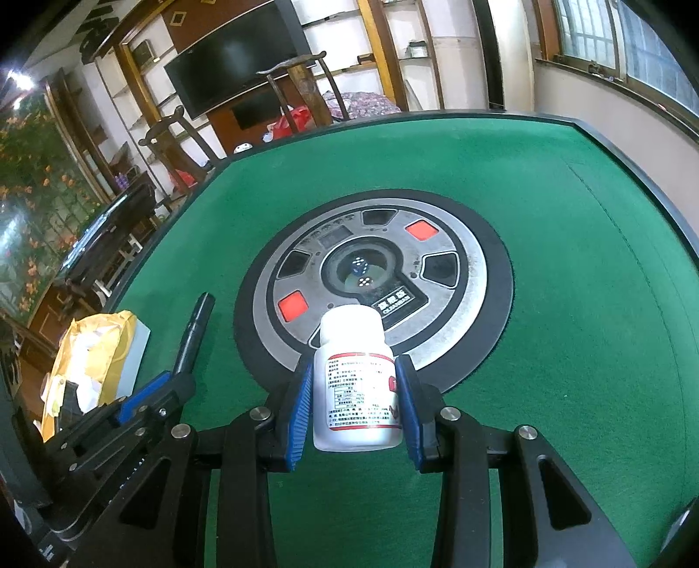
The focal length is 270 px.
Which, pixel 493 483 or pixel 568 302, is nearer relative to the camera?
pixel 493 483

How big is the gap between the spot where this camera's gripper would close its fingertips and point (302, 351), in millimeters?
58

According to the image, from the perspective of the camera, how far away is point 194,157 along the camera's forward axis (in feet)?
7.081

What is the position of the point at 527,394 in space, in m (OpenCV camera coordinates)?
(0.099, 0.055, 0.120)

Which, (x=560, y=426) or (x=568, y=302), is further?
(x=568, y=302)

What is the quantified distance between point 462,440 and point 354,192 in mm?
278

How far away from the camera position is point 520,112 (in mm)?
368

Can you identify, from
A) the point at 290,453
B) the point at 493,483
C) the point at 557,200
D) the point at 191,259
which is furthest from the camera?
the point at 191,259

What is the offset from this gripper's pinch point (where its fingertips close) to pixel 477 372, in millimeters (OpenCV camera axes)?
(71, 7, 9)

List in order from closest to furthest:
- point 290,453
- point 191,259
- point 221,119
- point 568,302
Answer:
point 290,453 → point 568,302 → point 191,259 → point 221,119

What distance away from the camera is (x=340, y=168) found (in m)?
0.345

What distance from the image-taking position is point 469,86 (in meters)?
1.364

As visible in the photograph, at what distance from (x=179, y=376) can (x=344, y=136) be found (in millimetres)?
473

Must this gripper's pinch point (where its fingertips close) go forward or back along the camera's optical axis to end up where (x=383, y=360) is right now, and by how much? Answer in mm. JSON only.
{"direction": "back", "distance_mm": 29}

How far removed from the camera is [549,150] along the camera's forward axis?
10.55 inches

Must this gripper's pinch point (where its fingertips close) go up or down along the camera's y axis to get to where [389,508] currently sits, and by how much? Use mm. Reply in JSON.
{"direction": "down", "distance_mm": 72}

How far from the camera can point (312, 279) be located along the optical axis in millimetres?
218

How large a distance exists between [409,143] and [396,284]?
0.276 metres

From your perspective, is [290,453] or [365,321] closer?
[290,453]

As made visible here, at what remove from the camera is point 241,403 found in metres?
0.164

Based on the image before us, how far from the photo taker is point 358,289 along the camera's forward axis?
0.652 feet

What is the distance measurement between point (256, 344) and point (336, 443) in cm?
12.6

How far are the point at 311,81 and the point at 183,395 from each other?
1503 millimetres

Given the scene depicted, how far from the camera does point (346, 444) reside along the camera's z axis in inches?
3.32

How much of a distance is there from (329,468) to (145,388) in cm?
13.0

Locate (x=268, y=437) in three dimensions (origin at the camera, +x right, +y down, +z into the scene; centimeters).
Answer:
(-2.4, 4.1, 6.8)

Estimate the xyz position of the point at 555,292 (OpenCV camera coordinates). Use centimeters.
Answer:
(14.5, -0.2, 15.0)
